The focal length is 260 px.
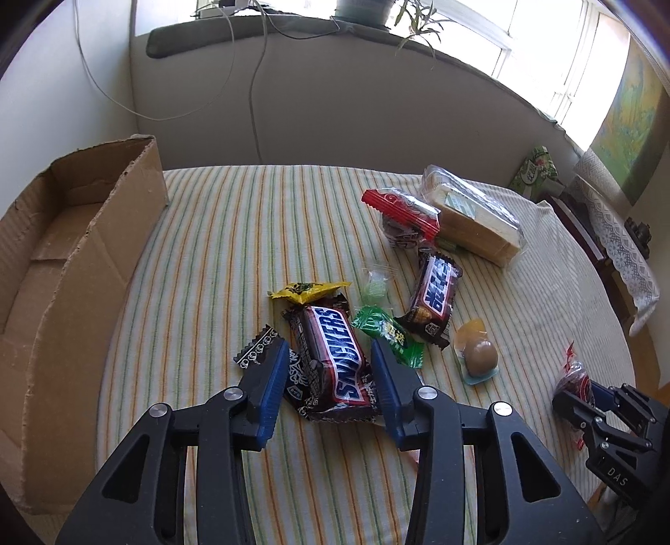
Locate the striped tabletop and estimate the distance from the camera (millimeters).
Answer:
(235, 235), 181 millimeters

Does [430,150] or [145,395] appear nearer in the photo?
[145,395]

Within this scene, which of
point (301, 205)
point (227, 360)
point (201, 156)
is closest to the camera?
point (227, 360)

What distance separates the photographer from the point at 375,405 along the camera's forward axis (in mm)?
97

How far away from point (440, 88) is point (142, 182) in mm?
660

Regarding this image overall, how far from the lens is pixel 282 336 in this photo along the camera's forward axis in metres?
0.143

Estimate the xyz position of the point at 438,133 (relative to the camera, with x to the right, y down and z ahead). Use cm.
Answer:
(29.3, -39.2, 57.6)

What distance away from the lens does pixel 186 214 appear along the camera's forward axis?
0.186m

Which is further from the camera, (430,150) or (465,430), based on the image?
(430,150)

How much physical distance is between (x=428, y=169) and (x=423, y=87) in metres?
0.426

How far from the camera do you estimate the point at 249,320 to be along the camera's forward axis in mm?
145

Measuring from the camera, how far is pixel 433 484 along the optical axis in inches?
1.60

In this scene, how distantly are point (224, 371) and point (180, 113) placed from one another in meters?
0.581

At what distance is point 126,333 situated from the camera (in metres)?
0.120

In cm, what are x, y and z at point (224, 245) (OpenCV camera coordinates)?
(-7.6, -2.4, 17.3)

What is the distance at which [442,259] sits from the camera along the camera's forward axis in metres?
0.182

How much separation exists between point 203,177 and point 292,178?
0.090 m

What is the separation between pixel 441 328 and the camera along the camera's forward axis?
5.73 inches
